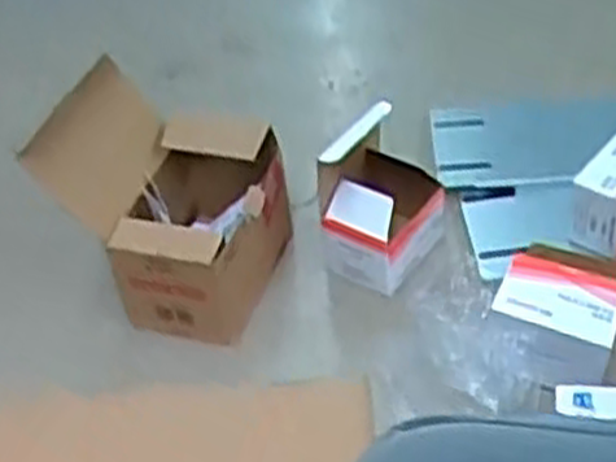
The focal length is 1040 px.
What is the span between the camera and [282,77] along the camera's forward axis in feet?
4.361

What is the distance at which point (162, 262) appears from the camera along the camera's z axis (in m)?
0.958

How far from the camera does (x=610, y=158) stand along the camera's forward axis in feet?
3.416

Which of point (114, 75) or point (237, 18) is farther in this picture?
point (237, 18)

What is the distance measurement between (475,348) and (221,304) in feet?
0.801

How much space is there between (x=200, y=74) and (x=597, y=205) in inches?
24.60

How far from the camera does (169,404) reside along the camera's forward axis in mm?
587

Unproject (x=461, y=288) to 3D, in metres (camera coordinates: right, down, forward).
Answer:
(0.151, 0.057, 1.017)

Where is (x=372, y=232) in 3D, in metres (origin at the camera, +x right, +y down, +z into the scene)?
(0.063, 0.002, 1.002)

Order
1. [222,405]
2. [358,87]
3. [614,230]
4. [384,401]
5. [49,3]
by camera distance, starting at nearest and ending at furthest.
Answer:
[222,405], [384,401], [614,230], [358,87], [49,3]

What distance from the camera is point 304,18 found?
1.292 meters

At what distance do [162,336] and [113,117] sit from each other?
21.7cm

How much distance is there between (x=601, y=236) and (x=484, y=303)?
156 mm

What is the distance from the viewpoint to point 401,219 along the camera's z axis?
1.095m

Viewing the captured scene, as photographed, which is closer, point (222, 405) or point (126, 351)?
point (222, 405)

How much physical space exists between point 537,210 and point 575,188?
0.061 m

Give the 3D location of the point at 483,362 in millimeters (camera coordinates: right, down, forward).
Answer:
(148, 111, 870)

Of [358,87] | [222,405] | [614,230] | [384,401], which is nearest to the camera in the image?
[222,405]

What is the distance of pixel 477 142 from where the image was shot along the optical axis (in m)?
1.203

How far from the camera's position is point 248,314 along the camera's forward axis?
0.969 meters

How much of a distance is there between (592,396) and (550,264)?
0.136m

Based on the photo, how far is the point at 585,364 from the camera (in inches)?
35.30

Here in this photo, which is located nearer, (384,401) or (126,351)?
(384,401)
